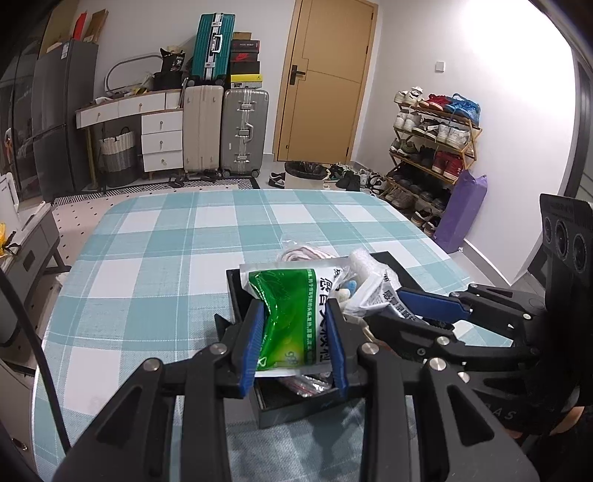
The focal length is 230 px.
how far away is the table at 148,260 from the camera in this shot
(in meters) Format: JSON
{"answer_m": 0.270}
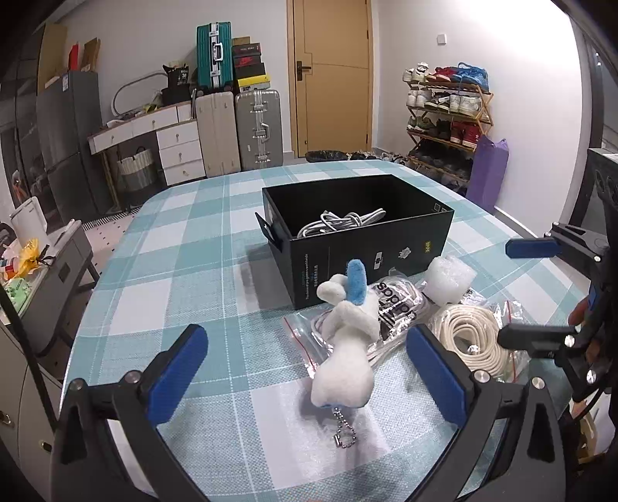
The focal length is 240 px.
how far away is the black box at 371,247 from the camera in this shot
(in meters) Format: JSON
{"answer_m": 0.192}
